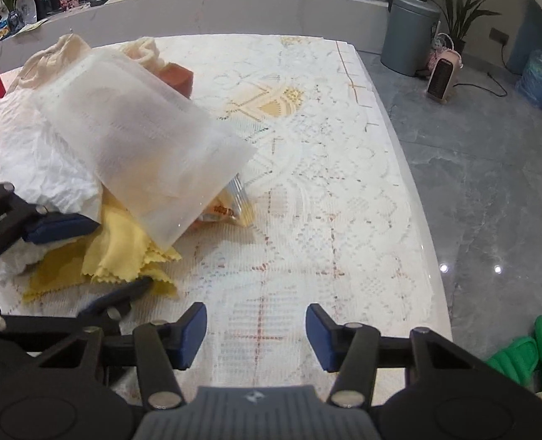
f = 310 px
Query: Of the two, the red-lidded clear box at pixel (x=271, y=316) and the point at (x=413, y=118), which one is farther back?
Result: Not in this picture.
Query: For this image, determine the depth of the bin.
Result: Around 1168 millimeters.
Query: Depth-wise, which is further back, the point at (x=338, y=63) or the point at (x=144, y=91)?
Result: The point at (x=338, y=63).
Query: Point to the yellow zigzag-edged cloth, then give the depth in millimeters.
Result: (x=125, y=255), 169 millimeters
